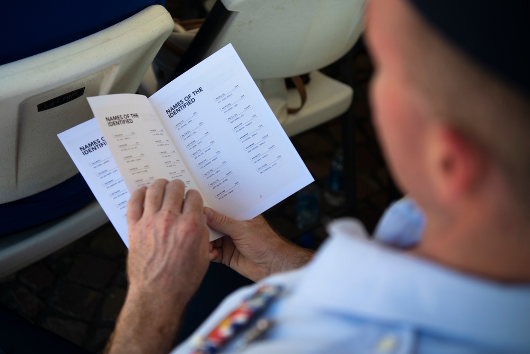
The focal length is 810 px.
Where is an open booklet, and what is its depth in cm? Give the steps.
Position in the image: (190, 142)
Opposite edges: (62, 142), (291, 144)
Apparent size = √((291 - 62)² + (144 - 142)²) = 229 px
Actual size ≈ 33.2 cm
Depth = focal length · actual size / apparent size = 810 · 33.2 / 229 = 117.4 cm
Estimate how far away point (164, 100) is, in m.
1.172
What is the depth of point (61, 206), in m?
1.297
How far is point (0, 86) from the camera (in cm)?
98.9
